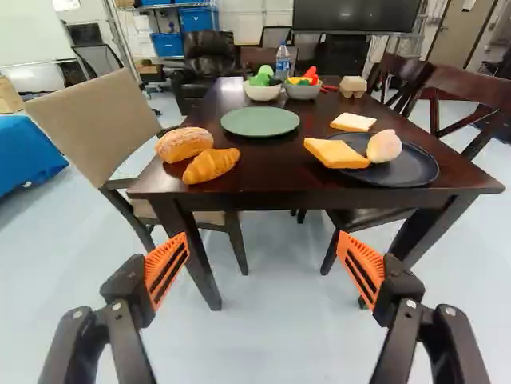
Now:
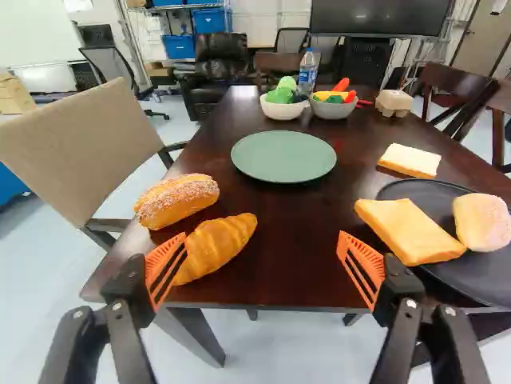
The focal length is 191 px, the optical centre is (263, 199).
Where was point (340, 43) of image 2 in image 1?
[322, 40]
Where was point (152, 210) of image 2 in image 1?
[169, 146]
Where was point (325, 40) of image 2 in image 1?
[307, 37]
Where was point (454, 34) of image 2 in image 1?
[429, 31]
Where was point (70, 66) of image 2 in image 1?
[59, 65]
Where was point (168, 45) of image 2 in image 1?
[156, 43]
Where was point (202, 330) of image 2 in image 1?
[203, 255]
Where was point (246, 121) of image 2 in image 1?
[232, 102]
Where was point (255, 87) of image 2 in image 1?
[240, 78]
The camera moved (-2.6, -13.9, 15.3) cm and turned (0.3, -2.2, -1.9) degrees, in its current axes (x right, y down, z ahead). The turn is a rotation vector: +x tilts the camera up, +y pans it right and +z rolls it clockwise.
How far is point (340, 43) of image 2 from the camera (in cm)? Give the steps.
In image 1: (322, 40)
Lens distortion: small
Corrected for the turn = (322, 40) rotated by (-0.3, 2.2, 1.9) degrees = (335, 42)
Disparity in x = 335 − 340 = -5 px, too small to triangulate
Depth by eye ≈ 281.8 cm
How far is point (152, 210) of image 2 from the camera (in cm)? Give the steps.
In image 1: (169, 146)
Lens distortion: small
Corrected for the turn = (169, 146) rotated by (-0.3, 2.2, 1.9) degrees = (180, 145)
Disparity in y = 145 − 210 = -65 px
Pixels from centre = 145 − 199 = -54 px
Depth = (focal length × move down − pixels from centre × move ahead) ÷ disparity = (191 × (-13.9) − (-54) × 15.3) ÷ (-65) = (-2654.9 − (-826.2)) ÷ (-65) = -1828.7 ÷ (-65) = 28.1 cm
